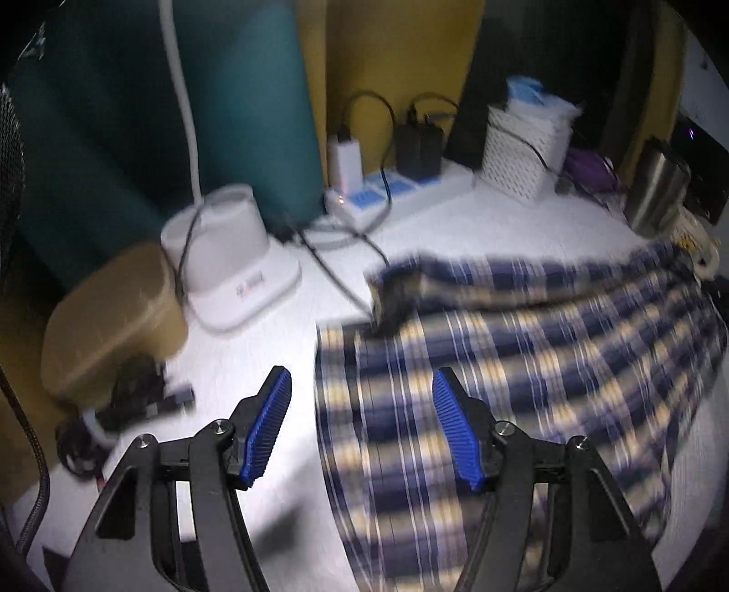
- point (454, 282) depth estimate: 17.7 cm
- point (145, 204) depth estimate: 18.1 cm
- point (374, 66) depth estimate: 20.7 cm
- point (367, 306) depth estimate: 22.1 cm
